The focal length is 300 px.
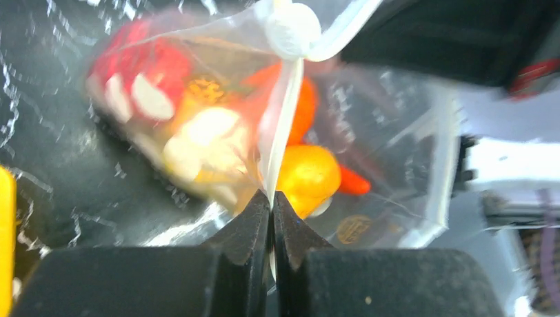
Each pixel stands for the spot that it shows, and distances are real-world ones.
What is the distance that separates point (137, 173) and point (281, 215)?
273mm

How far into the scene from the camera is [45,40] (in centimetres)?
29.7

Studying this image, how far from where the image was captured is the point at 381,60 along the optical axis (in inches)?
6.46

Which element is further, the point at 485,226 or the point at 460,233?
the point at 485,226

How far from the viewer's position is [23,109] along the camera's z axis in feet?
0.925

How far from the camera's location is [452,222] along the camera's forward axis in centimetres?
63.0

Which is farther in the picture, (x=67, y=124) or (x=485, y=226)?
(x=485, y=226)

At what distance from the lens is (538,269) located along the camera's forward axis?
40.12 inches

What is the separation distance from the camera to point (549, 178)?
0.347 m

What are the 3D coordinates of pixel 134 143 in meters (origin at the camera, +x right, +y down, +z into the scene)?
(-0.162, -0.017, 0.329)

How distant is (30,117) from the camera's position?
0.931 feet

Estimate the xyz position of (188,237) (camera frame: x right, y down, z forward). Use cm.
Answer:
(-10.8, 9.4, 35.0)

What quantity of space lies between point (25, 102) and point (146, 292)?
0.352 meters

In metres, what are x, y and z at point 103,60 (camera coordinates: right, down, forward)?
(-0.189, -0.105, 0.313)

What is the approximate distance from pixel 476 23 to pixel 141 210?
331mm

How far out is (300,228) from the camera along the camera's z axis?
0.308 feet

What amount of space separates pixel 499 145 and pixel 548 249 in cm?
104.2

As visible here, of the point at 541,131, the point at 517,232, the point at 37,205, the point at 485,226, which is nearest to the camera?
the point at 37,205

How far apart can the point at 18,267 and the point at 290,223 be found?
0.308 meters

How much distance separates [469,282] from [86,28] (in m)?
0.398

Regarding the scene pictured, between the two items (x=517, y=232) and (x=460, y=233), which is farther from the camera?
(x=517, y=232)

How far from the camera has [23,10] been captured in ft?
0.952

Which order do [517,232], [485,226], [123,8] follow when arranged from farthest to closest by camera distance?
[517,232], [485,226], [123,8]
